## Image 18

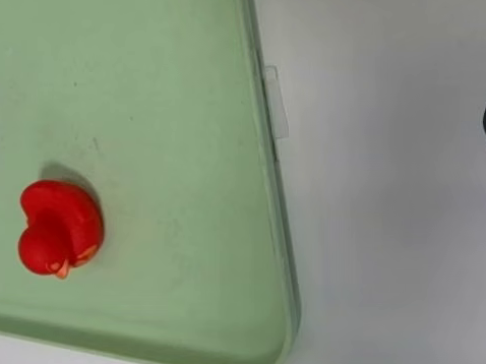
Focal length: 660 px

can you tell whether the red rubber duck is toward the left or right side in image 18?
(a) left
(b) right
a
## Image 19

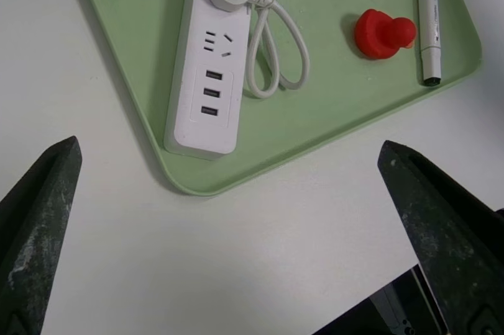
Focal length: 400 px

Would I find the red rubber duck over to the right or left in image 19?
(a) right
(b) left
a
